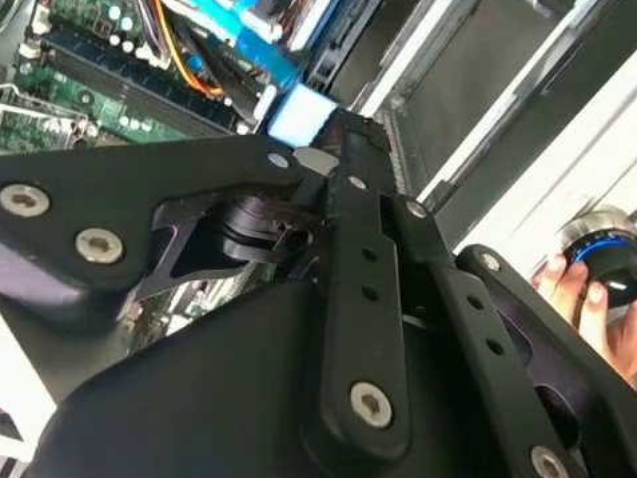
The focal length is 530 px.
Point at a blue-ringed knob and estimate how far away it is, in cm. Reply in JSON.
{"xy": [602, 247], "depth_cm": 41.7}
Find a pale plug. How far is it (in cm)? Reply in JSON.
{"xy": [299, 112], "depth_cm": 22.1}
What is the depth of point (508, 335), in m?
0.089
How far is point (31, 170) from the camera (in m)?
0.075
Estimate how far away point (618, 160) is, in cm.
41.0
